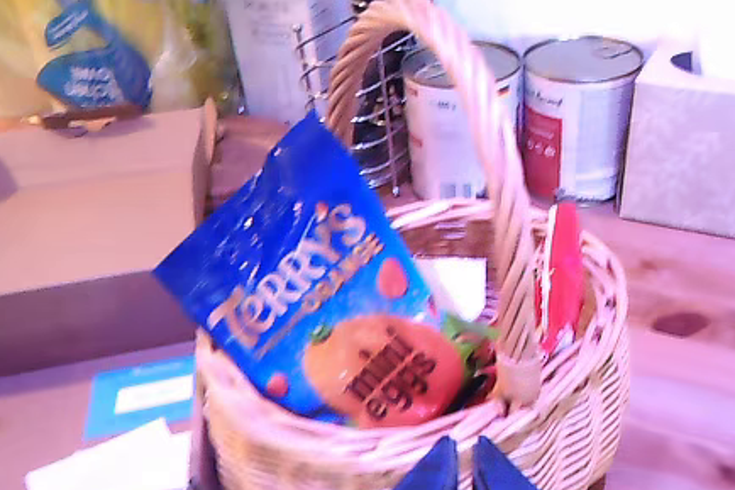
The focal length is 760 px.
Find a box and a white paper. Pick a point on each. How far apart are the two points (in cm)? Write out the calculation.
Box: at (705, 134), depth ≈ 58.8 cm
White paper: at (141, 463), depth ≈ 45.8 cm
Difference across the image ≈ 44.0 cm
Depth difference = 58.8 − 45.8 = 13.0 cm
Distance = √(difference across the image² + depth difference²) = √(44.0² + 13.0²) = 45.9 cm
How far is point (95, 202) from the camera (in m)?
0.61
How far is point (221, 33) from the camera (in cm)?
76.3
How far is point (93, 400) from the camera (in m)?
0.50
